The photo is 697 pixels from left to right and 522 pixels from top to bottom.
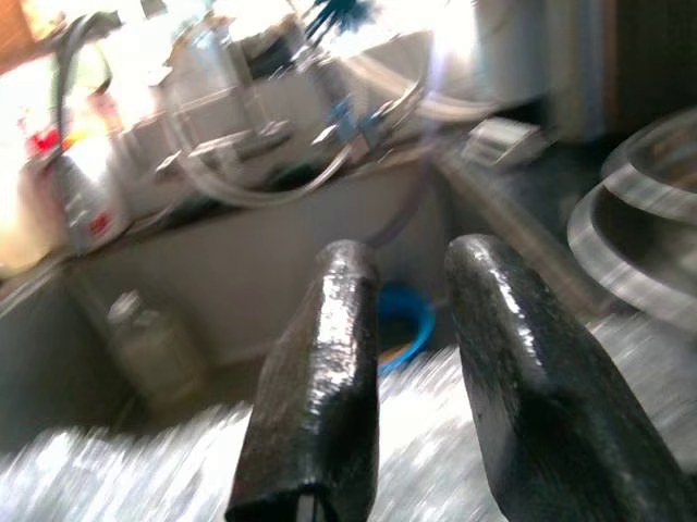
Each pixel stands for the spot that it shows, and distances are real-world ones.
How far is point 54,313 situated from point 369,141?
46.3cm

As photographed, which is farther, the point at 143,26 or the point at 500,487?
the point at 143,26

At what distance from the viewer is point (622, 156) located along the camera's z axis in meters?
0.193

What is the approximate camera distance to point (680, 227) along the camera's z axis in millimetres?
177

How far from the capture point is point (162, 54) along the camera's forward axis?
48.8 centimetres

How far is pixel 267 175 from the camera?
544 millimetres

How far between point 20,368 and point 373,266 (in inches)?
21.81

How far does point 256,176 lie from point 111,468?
0.421m

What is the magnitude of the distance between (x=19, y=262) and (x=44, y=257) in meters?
0.030

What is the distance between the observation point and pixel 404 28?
1.656 ft

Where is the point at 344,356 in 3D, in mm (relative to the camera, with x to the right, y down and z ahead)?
(-1, 15, 61)

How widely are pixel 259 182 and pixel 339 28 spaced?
0.235 meters

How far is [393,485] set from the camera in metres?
0.120

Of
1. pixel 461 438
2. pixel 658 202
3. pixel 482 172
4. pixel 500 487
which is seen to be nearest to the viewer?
pixel 500 487

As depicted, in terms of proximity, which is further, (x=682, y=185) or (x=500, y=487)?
(x=682, y=185)

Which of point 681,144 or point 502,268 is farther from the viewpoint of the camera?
point 681,144

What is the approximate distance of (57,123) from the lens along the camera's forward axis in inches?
15.76

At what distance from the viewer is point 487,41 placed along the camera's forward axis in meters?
0.394

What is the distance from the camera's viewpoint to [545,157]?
1.136 ft

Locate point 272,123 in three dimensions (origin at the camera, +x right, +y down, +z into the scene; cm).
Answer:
(-9.4, -15.9, 53.2)

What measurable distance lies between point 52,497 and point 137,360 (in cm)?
43.7

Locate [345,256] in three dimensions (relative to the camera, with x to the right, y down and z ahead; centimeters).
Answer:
(-0.1, 0.1, 8.5)

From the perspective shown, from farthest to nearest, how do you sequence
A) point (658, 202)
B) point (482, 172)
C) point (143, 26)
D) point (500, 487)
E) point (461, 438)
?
1. point (143, 26)
2. point (482, 172)
3. point (658, 202)
4. point (461, 438)
5. point (500, 487)
